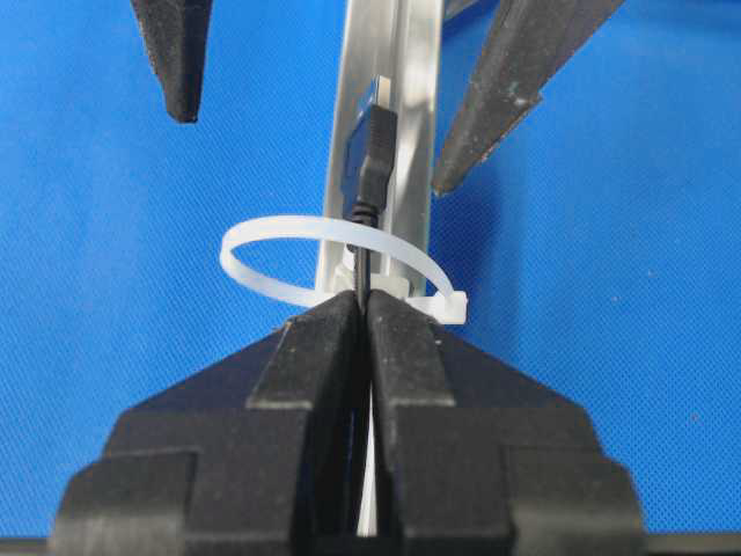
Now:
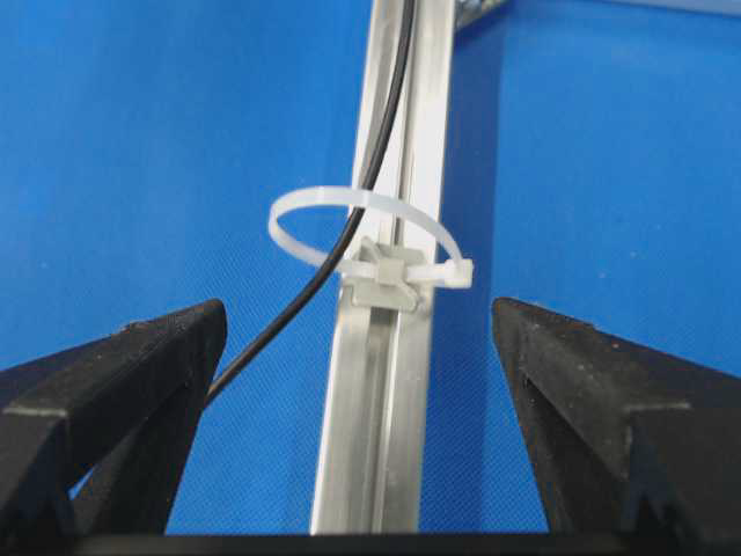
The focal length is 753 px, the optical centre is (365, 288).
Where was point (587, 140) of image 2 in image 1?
[594, 143]
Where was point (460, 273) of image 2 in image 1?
[451, 307]
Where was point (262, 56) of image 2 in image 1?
[224, 50]
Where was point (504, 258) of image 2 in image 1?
[502, 280]
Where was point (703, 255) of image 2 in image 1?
[726, 273]
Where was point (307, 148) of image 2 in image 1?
[276, 156]
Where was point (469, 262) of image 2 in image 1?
[461, 294]
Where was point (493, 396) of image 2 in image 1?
hidden
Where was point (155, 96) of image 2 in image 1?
[102, 97]
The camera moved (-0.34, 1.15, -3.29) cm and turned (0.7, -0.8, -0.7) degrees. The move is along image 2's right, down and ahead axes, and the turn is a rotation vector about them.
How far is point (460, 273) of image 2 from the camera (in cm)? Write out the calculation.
Same point in image 1: (451, 307)
Lens distortion: small
Corrected for the turn = (451, 307) rotated by (-0.7, 0.8, 0.7) degrees = (461, 317)
Disparity in y = 317 - 273 = 44 px
Pixels from centre = 317 - 288 = 29 px
Depth = (focal length × move down - pixels from centre × move ahead) / disparity = (753 × 1.15 - 29 × (-3.29)) / 44 = (865.95 - (-95.41)) / 44 = 961.36 / 44 = 21.8 cm
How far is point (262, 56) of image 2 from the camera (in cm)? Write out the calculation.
Same point in image 1: (224, 50)
Lens distortion: small
Corrected for the turn = (224, 50) rotated by (-0.7, 0.8, 0.7) degrees = (238, 59)
Disparity in x = 238 - 262 = -24 px
Pixels from centre = 238 - 365 = -127 px
Depth = (focal length × move right - pixels from centre × move ahead) / disparity = (753 × (-0.34) - (-127) × (-3.29)) / (-24) = (-256.02 - 417.83) / (-24) = -673.85 / (-24) = 28.1 cm
